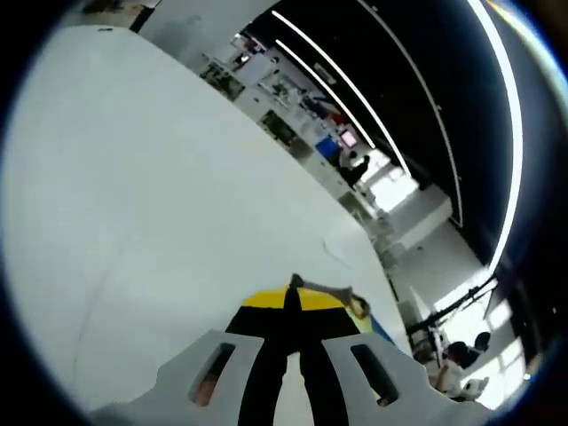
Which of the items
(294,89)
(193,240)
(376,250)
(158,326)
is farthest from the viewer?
(294,89)

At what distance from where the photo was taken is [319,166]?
2430 millimetres

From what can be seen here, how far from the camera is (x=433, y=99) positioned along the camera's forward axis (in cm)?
178.4

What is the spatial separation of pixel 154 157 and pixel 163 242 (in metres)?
0.166

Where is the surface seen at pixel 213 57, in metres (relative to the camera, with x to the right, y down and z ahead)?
(-0.926, -1.797, 1.551)

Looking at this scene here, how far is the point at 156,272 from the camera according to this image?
0.167m

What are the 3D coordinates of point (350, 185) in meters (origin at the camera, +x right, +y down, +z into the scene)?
(0.920, -0.355, 2.847)

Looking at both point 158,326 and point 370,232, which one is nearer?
point 158,326

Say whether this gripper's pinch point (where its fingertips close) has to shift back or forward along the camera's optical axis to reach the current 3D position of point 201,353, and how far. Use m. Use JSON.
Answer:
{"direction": "back", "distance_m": 0.080}

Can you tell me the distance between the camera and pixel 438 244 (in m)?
3.828

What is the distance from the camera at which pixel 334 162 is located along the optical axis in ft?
8.477

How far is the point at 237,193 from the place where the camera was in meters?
0.402

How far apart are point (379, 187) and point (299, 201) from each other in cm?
545.4

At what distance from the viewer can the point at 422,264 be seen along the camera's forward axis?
3.897 metres

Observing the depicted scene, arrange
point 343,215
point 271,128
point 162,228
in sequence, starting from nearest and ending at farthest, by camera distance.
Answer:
point 162,228 → point 343,215 → point 271,128

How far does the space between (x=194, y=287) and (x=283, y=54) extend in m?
6.876

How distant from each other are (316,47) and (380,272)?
501.2cm

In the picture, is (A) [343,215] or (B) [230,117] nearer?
(B) [230,117]

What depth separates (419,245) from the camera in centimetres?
427.6

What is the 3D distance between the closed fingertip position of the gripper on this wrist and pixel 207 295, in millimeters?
143

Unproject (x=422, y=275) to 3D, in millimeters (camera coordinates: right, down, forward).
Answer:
(3343, 1715, 3752)

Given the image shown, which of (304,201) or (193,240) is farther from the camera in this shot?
(304,201)

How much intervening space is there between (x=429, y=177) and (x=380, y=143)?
2253 mm

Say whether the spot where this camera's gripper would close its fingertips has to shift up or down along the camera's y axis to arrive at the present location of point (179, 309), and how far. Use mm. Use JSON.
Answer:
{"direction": "down", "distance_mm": 62}

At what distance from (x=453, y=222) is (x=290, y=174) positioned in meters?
5.412

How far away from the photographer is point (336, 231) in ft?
2.611

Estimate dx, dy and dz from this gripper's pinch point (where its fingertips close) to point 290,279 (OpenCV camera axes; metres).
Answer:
(0.001, 0.084, 0.219)
